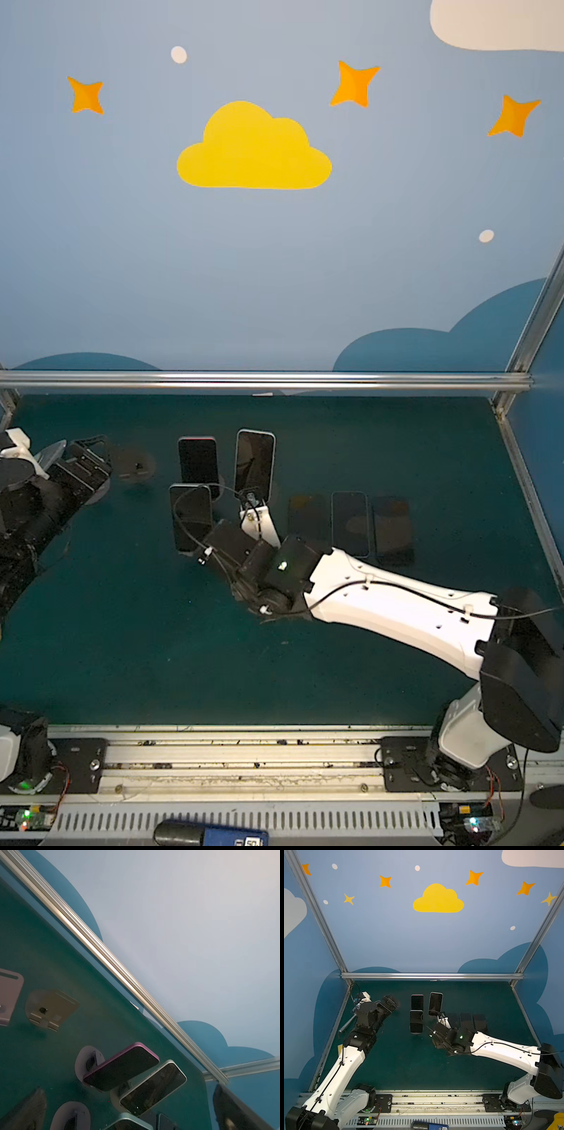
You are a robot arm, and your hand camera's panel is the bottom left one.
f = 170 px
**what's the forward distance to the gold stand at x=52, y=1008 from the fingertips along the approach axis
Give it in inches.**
7.9 in

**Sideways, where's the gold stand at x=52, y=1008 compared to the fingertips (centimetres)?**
left: 13.7 cm

